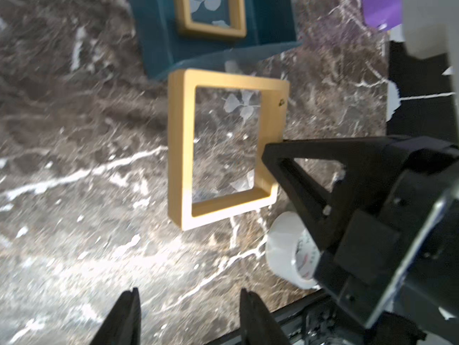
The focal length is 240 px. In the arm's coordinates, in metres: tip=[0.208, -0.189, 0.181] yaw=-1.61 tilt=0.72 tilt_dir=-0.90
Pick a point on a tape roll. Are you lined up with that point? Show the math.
Tape roll: at (291, 251)
Spot straight below the gripper: (101, 219)
Offset right in the picture ~ 0.244 m
Offset up in the picture ~ -0.065 m
Picture right, in the arm's axes = (cos(yaw), sin(yaw)) = (cos(-1.61), sin(-1.61)) = (-0.039, -0.999)
Picture up, in the arm's axes = (-sin(yaw), cos(yaw)) = (0.999, -0.039)
Move = offset right * picture right + offset up * picture up = 0.244 * (-0.039, -0.999) + (-0.065) * (0.999, -0.039) = (-0.074, -0.241) m
Goal = tip + move = (0.208, -0.189) + (-0.074, -0.241) = (0.134, -0.430) m
Distance to move = sqrt((-0.074)**2 + (-0.241)**2) = 0.252 m
Lined up (within 0.02 m)? 0.252 >= 0.02, so no
